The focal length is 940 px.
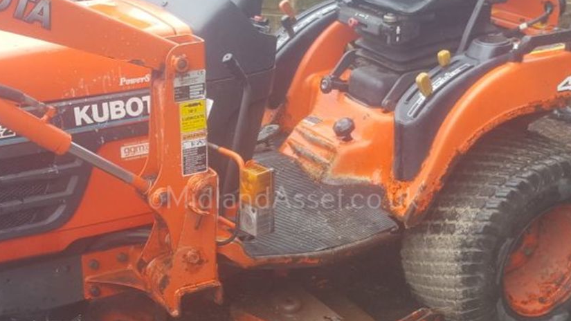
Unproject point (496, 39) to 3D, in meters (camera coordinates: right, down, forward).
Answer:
(0.84, -0.48, 3.78)

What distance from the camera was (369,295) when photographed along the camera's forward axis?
4.18m

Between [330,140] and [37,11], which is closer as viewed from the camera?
[37,11]

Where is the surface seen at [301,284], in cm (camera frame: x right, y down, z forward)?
(6, 49, 371)

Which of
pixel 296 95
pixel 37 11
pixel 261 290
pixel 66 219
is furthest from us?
pixel 296 95

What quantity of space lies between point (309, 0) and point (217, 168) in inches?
155

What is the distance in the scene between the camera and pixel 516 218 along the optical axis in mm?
3521

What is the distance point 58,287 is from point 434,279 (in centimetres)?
138

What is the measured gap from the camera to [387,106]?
379 centimetres

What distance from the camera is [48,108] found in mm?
2685

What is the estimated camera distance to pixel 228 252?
10.5 ft

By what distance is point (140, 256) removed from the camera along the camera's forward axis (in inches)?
123

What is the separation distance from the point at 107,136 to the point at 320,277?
4.40ft

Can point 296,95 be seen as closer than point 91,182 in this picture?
No

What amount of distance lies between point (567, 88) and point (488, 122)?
1.35 ft

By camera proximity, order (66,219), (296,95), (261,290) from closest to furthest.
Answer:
(66,219) < (261,290) < (296,95)

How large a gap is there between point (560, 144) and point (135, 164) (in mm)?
1774

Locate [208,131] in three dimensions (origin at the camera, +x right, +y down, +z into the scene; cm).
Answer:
(-26, -10, 321)

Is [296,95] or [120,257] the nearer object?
[120,257]

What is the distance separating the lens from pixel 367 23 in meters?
3.85

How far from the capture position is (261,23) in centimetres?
333

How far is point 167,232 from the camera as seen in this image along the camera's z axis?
9.89 ft

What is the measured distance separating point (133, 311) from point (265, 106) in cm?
88
